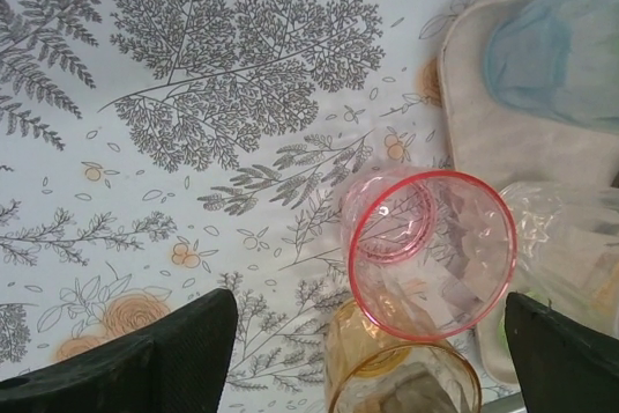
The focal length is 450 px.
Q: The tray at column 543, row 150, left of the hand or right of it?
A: right
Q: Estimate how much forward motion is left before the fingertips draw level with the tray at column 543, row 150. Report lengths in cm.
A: 16.4
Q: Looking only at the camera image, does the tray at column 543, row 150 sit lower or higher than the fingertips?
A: higher
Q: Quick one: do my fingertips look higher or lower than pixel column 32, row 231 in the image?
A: lower
